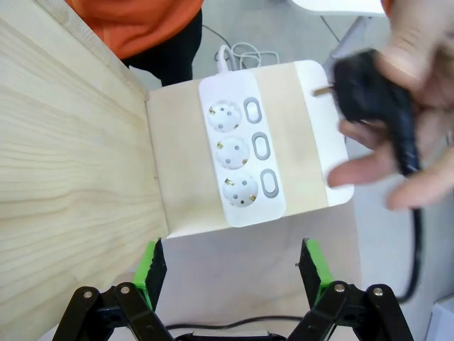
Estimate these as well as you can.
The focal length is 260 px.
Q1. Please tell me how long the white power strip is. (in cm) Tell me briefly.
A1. 17.7 centimetres end to end.

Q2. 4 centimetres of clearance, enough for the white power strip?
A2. Nope.

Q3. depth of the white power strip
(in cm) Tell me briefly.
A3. 27.8 centimetres from the camera.

